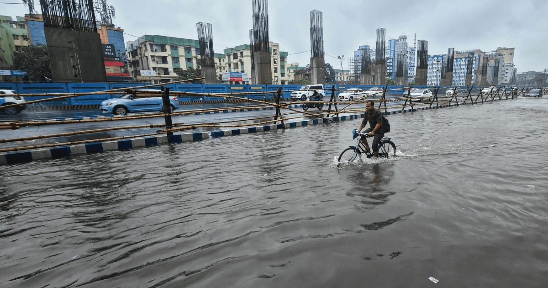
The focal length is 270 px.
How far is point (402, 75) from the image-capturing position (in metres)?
51.6

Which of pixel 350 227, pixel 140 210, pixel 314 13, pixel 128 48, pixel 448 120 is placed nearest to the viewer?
pixel 350 227

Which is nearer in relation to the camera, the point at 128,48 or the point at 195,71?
the point at 195,71

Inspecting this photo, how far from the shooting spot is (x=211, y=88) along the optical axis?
76.8ft

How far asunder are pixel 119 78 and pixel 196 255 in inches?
1786

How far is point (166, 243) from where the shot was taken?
2.66 metres

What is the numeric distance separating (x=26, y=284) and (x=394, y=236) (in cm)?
318

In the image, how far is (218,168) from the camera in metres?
5.18

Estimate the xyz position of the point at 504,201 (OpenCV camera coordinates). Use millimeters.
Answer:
(2905, 728, 3449)

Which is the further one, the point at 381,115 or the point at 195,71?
the point at 195,71

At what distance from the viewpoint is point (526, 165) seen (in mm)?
5031

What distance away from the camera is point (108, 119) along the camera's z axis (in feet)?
20.2

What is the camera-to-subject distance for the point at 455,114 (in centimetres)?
1573

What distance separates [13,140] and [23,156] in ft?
3.64

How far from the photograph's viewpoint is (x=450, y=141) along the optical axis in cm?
737

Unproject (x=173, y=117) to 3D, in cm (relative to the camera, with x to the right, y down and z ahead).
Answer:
(-536, -140, 1463)

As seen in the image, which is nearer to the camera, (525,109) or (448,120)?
(448,120)

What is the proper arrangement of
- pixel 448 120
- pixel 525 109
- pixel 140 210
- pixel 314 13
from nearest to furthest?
pixel 140 210 < pixel 448 120 < pixel 525 109 < pixel 314 13

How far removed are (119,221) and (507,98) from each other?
4459cm

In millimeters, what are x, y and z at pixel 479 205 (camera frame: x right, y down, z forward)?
(2522, 753, 3354)

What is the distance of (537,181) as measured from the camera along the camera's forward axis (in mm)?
4172

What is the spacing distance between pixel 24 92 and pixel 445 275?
2170 centimetres

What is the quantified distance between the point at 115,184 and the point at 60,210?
98 cm
